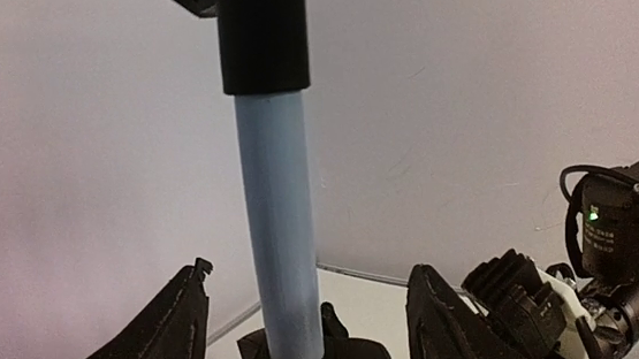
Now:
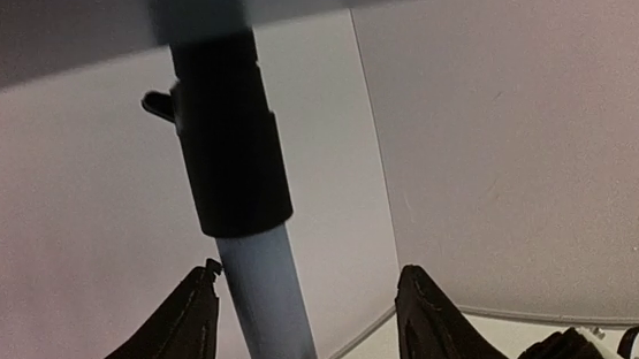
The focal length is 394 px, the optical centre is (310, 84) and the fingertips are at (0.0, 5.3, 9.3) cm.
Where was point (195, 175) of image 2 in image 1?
[229, 40]
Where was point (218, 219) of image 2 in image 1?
[246, 80]
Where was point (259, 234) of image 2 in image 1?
[283, 94]
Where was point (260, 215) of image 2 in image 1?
[283, 83]
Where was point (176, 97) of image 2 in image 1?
out of view
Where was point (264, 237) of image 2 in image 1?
[285, 100]
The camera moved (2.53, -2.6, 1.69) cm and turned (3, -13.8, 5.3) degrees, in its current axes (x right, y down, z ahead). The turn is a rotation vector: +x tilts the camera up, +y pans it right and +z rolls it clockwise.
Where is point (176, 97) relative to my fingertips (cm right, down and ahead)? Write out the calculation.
In image 1: out of view, so can't triangulate
Depth ≈ 9.2 cm
Right of the camera ≈ -3.3 cm
Down from the camera ≈ 0.3 cm
Offset = (right, down, depth) - fingertips = (-3.3, 0.3, 9.2) - (0.0, 5.3, 9.3) = (-3.3, -5.0, -0.1) cm
Between the fingers? no
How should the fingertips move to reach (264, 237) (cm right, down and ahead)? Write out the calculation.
In image 1: (285, 100)
Lens distortion: too large to triangulate
Depth ≈ 8.9 cm
Right of the camera ≈ -1.1 cm
Down from the camera ≈ 3.7 cm
Offset = (right, down, depth) - fingertips = (-1.1, 3.7, 8.9) - (0.0, 5.3, 9.3) = (-1.1, -1.6, -0.4) cm
Between the fingers? maybe
